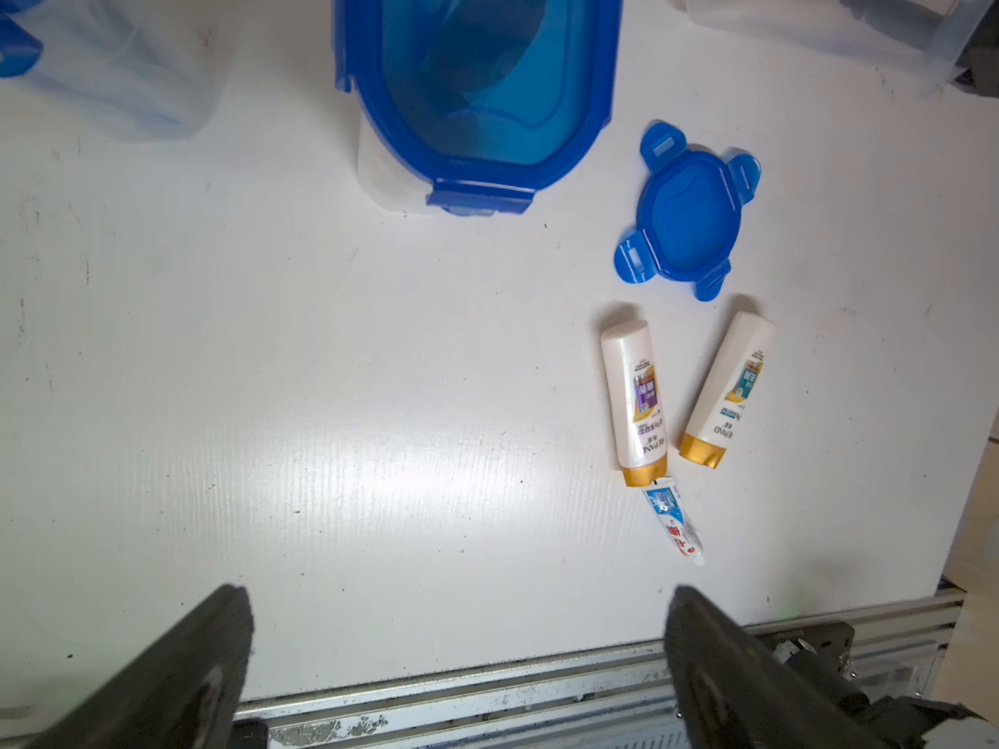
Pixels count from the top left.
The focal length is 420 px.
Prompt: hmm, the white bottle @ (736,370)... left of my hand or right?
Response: right

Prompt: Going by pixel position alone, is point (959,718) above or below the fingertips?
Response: below

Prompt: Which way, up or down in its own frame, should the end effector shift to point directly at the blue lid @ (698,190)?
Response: up

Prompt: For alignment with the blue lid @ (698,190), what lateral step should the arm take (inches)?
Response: right 6.9

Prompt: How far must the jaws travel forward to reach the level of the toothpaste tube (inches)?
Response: 8.1

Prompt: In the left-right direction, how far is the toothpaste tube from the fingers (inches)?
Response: right 6.8

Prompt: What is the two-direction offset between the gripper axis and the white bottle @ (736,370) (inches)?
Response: right 8.6 and down 2.5

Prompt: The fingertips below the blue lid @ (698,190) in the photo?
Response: yes

